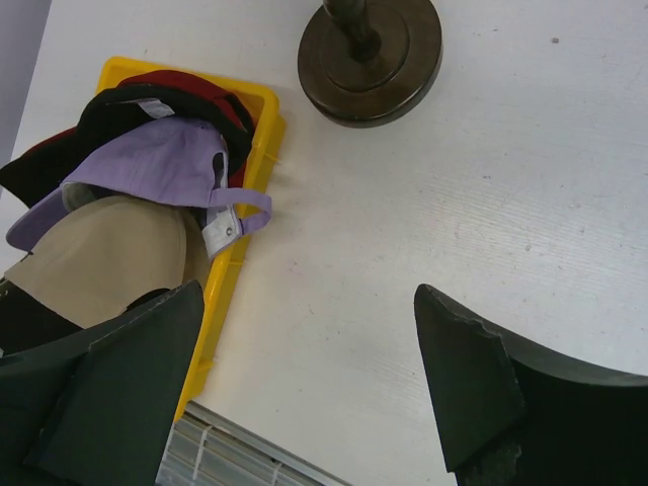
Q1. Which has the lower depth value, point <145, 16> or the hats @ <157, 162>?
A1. hats @ <157, 162>

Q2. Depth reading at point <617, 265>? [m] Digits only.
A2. 0.346

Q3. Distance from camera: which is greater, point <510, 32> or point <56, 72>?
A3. point <56, 72>

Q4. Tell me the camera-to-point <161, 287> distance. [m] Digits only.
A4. 0.343

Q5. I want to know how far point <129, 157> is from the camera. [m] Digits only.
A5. 0.360

